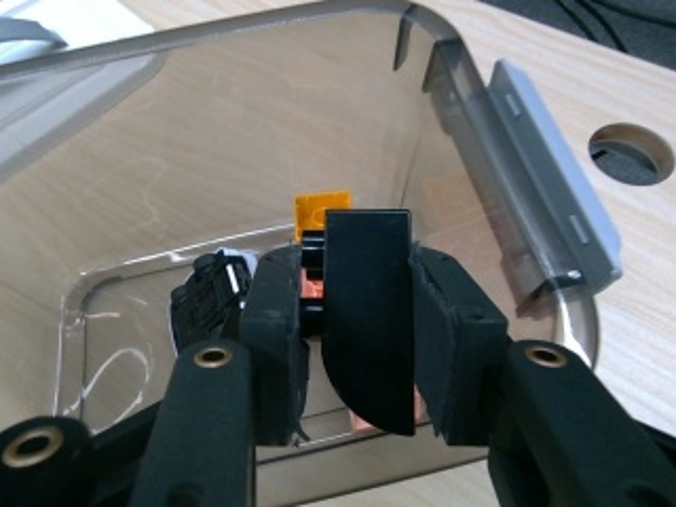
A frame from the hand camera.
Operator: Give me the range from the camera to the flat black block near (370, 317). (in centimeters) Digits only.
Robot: 10.0
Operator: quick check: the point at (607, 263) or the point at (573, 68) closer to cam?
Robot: point at (607, 263)
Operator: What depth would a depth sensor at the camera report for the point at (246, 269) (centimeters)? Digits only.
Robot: 20.9
